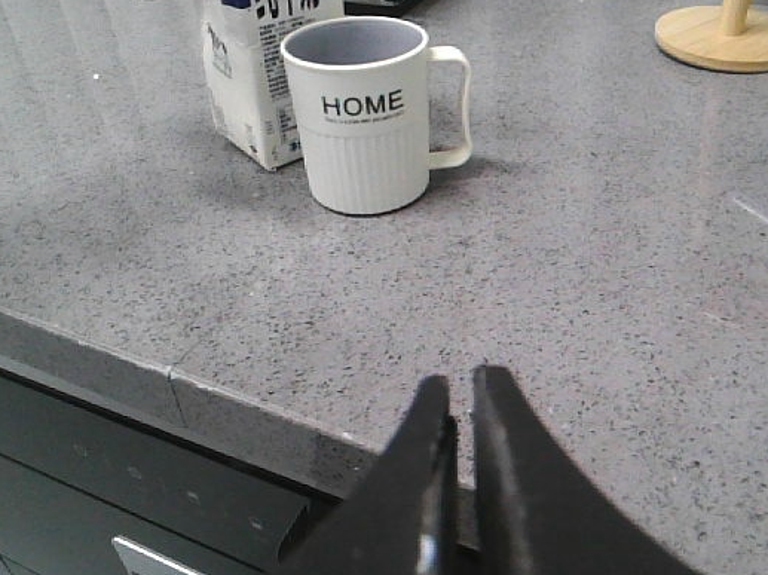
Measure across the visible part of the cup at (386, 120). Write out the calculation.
Real size ≈ 11.0 cm
Edges: (366, 17), (404, 206)
Size in the image = √((404 - 366)² + (206 - 17)²) = 193 px
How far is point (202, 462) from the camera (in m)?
0.390
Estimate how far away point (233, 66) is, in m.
0.443
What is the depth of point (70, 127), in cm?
54.6
